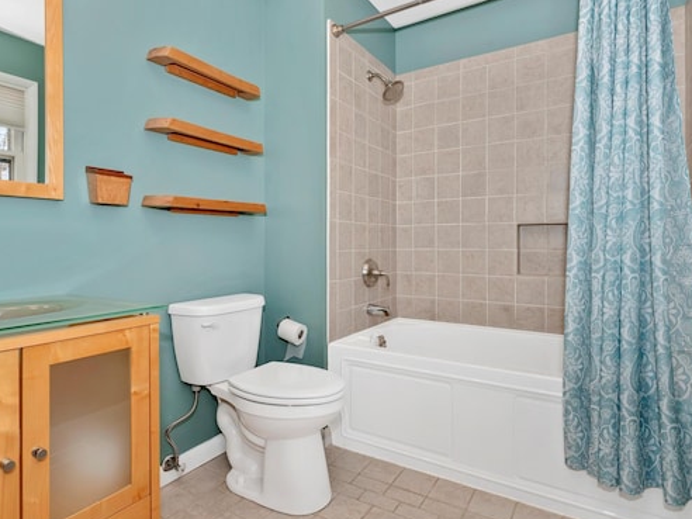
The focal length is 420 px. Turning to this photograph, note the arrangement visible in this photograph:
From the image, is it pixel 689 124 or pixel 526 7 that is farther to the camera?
pixel 526 7

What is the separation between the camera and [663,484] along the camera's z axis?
1.45 m

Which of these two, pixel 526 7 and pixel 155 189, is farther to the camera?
pixel 526 7

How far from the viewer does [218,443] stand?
7.10 ft

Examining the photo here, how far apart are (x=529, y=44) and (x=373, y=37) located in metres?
0.95

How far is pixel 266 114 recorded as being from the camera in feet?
7.79

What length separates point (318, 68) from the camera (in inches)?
86.6

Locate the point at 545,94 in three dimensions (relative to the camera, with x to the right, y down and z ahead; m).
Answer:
(1.16, -0.96, 2.40)

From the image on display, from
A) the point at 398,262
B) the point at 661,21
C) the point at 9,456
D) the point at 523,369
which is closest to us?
the point at 9,456

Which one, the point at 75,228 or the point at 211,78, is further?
the point at 211,78

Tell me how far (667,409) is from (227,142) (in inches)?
81.7

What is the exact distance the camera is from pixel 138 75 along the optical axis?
172 cm

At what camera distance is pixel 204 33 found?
6.58 ft

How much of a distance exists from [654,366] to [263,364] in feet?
5.52

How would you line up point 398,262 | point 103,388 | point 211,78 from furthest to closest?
point 398,262 → point 211,78 → point 103,388

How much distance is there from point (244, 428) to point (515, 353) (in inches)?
61.2

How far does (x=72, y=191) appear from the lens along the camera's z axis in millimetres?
1514

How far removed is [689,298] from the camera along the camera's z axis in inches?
55.7

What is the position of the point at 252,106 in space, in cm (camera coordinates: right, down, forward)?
(-52, -86, 230)

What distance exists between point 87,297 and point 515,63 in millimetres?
2541

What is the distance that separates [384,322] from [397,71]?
1751mm

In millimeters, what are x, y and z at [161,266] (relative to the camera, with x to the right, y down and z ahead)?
(-810, 28, 1836)

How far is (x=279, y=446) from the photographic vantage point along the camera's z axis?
171 centimetres
